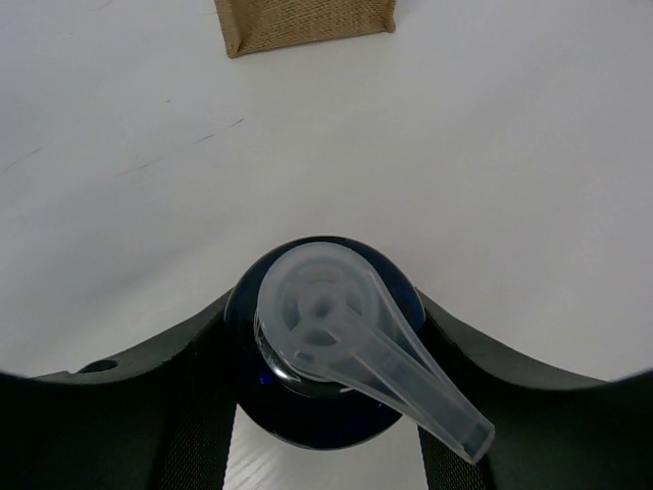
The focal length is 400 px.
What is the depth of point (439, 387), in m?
0.082
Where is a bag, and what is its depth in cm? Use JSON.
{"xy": [255, 25], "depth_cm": 29.6}
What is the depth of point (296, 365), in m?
0.085
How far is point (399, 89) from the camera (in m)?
0.321
